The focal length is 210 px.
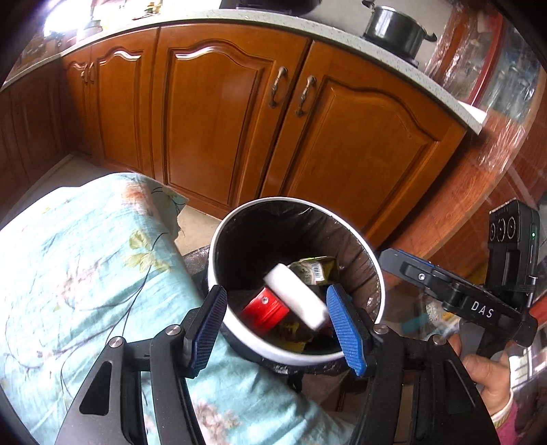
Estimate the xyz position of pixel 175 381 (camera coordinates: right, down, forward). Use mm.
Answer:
(-30, 45, 46)

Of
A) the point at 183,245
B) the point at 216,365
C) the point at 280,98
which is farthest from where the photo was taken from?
the point at 183,245

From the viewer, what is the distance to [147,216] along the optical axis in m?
0.25

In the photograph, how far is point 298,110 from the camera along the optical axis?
40.2 cm

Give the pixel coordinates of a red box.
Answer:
(265, 309)

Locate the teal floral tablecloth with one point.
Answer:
(68, 274)

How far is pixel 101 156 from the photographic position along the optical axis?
2.672 ft

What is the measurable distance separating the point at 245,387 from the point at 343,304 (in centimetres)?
12.9

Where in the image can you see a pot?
(392, 29)

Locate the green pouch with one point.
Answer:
[313,269]

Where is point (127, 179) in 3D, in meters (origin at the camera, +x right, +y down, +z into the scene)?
(-0.226, -0.078, 0.257)

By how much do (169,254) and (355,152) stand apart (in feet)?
1.33

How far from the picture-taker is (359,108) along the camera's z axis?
1.163 feet

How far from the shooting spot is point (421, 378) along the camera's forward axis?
50 millimetres

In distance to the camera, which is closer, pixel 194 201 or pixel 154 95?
pixel 154 95

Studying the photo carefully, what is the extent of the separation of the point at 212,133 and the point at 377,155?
1.405ft

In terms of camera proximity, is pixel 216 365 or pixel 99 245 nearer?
pixel 216 365

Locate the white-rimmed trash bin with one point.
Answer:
(218, 239)

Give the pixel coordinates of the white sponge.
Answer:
[295,296]

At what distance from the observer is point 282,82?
37.6 centimetres

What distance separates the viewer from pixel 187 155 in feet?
1.99

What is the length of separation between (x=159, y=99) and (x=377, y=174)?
66.9cm

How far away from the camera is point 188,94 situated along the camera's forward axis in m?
0.47
